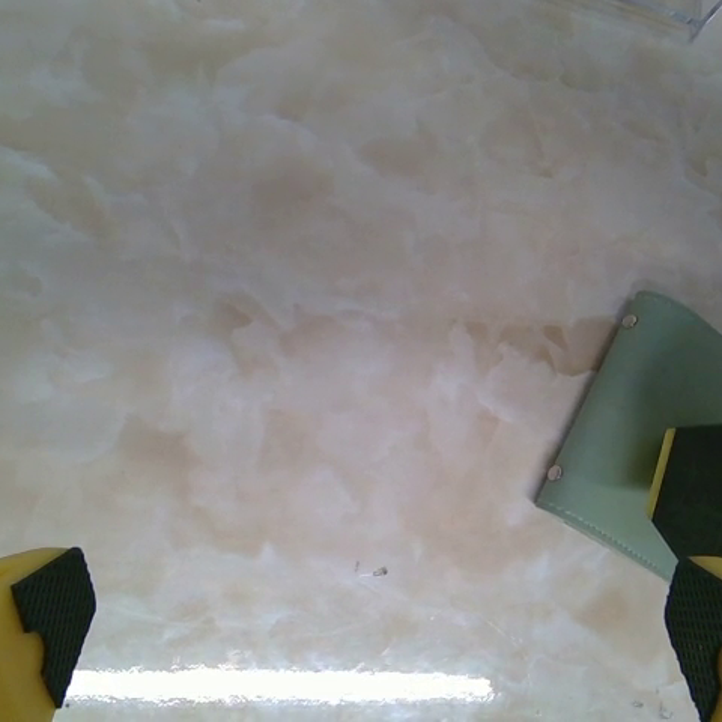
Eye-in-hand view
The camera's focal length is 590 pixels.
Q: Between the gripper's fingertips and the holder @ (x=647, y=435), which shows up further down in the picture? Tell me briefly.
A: The gripper's fingertips are further down in the picture.
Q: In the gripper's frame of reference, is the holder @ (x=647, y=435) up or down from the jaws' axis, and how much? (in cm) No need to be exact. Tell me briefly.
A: You'd move 6cm down.
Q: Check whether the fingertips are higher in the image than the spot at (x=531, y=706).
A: Yes.
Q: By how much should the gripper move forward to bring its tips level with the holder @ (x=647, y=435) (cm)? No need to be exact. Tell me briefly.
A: 14cm or so.
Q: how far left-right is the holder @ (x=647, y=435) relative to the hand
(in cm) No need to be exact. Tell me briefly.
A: Close to 11cm right.
